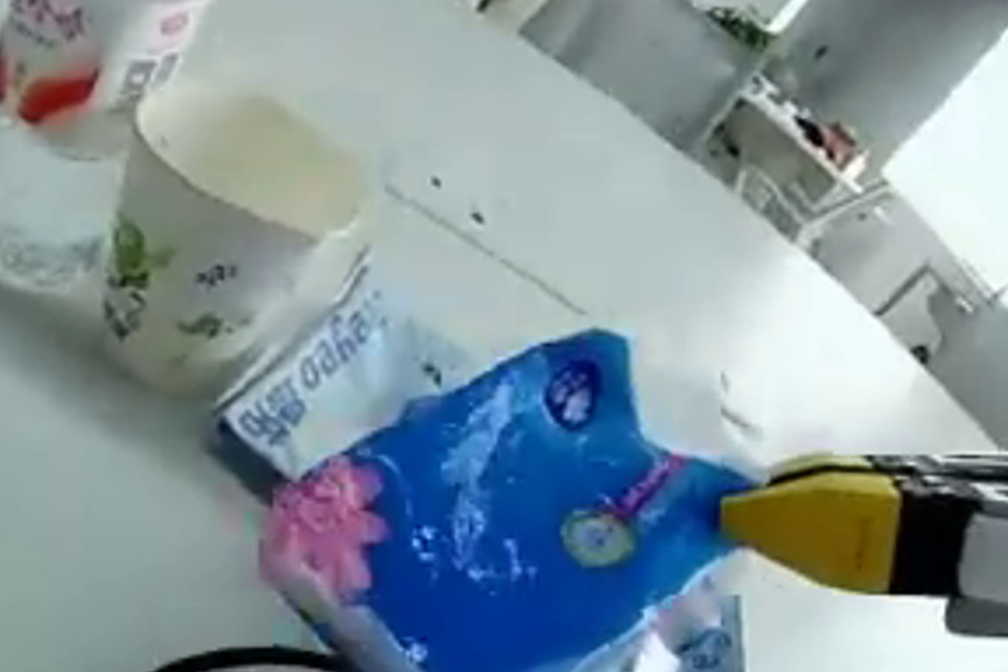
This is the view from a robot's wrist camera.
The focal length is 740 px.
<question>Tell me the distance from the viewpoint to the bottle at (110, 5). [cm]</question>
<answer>approximately 15.5 cm</answer>
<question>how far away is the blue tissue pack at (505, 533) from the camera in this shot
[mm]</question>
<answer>approximately 152 mm</answer>
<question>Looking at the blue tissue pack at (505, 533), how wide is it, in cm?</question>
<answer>approximately 7.0 cm</answer>
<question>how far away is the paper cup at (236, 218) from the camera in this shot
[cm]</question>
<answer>approximately 17.8 cm</answer>
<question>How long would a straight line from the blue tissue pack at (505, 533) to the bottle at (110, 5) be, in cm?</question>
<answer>approximately 16.6 cm</answer>
